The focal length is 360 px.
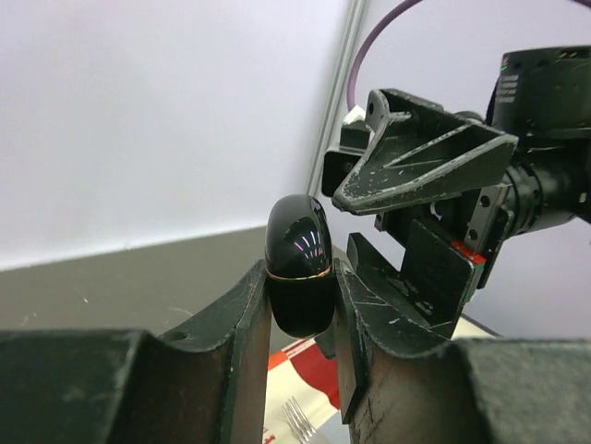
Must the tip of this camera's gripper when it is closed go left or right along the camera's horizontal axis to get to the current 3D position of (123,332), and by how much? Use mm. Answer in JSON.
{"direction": "left", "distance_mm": 18}

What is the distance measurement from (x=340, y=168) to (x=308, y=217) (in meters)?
0.171

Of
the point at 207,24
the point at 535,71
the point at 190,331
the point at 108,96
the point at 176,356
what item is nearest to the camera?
the point at 176,356

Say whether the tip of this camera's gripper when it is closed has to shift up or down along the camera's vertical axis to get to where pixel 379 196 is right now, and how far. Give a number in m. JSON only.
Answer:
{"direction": "up", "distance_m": 0.029}

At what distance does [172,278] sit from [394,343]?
1.964ft

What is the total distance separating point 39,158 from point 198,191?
286 millimetres

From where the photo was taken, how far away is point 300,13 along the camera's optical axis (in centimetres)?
74.8

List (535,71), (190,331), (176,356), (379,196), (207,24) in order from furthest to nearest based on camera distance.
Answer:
(207,24) > (535,71) > (379,196) > (190,331) > (176,356)

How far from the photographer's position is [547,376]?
0.101 feet

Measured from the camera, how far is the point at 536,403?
2.9 centimetres

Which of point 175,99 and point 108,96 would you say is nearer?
point 108,96

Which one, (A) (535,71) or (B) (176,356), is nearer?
(B) (176,356)

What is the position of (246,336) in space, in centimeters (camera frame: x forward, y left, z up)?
(7.8, 1.2, -2.5)

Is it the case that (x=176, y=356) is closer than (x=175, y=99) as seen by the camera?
Yes

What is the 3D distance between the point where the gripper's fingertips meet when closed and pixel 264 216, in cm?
78.7

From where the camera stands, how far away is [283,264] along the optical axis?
117 mm

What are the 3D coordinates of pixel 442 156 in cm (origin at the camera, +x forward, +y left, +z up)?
(16.5, -6.5, 3.0)

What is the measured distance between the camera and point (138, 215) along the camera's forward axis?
2.254 feet

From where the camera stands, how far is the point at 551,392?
0.030 m

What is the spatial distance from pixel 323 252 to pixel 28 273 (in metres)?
0.601

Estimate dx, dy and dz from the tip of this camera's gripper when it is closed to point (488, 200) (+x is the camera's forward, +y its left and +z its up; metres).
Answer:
(0.033, -0.095, 0.030)

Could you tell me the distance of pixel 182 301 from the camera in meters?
0.569

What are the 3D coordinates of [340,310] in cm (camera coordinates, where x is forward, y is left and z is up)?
(10.7, -1.2, -2.6)

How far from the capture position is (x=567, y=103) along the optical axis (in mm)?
208

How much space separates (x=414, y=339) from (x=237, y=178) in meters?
0.774

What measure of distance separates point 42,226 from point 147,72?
303mm

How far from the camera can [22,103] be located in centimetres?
49.8
